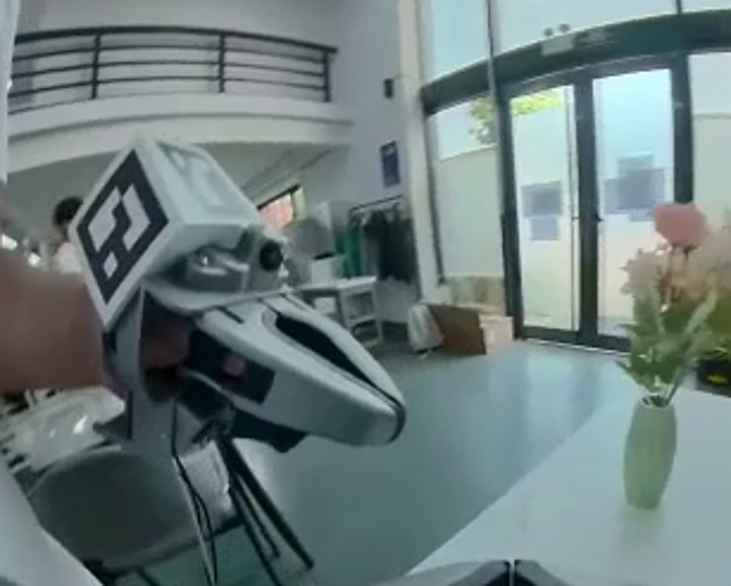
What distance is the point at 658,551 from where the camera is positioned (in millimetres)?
196

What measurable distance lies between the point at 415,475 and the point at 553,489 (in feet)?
4.55

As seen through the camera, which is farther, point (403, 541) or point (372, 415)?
point (403, 541)

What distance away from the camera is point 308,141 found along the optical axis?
451.6 centimetres

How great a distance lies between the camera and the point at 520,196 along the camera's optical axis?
3243 mm

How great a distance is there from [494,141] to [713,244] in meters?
3.67

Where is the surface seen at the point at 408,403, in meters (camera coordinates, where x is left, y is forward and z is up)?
(-0.263, 2.384, -0.742)

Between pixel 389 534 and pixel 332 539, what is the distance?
23.3 cm

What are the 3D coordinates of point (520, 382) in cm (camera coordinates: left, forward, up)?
(-111.1, 241.2, -63.8)

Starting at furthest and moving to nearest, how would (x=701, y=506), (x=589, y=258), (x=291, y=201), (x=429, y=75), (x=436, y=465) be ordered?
(x=291, y=201) → (x=429, y=75) → (x=589, y=258) → (x=436, y=465) → (x=701, y=506)

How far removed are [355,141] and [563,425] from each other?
13.424ft

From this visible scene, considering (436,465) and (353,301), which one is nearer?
(436,465)

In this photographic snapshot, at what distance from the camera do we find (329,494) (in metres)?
1.56

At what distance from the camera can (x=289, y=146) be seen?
4720 mm

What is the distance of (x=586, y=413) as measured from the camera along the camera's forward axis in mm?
1771

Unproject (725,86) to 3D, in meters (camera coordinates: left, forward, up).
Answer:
(-2.340, 1.688, 1.768)

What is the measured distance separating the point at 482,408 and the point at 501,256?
190.2 cm

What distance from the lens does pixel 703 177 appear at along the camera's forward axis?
6.265ft

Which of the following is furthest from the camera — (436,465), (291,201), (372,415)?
(291,201)

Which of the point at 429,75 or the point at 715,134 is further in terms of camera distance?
the point at 429,75

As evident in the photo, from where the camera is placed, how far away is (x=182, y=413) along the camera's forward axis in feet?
0.64

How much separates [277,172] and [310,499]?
16.644 feet

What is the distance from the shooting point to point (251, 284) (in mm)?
220
